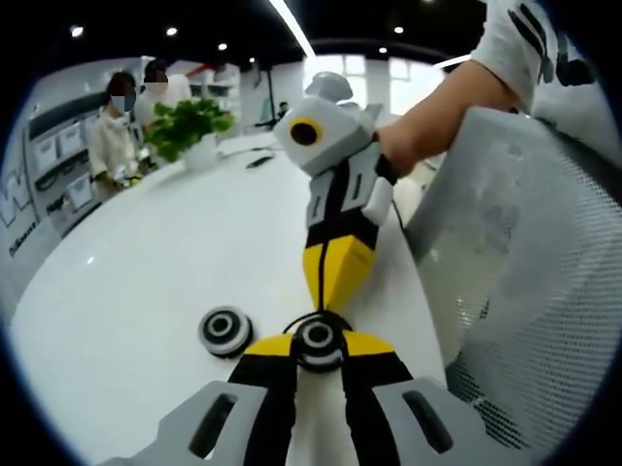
Operator: does the small round metal wheel near <320, 336> exceed 30 cm in distance from the camera
Answer yes or no.
Robot: No.
Operator: Camera-to-point at <268, 103> range? Answer in a sentence.
Robot: The camera is 168.4 cm from the point at <268, 103>.
Operator: From where the camera stands, is the point at <317, 379> or the point at <277, 208> closer? Answer in a sentence.
Robot: The closer one is the point at <317, 379>.
Operator: Is it more than 30 cm from the camera to the point at <215, 361>? Answer yes or no.
Robot: No.
Operator: Where along the depth axis is the point at <255, 209>, counting from the camera? Tell me briefly.
Robot: Maybe 33.1 cm.
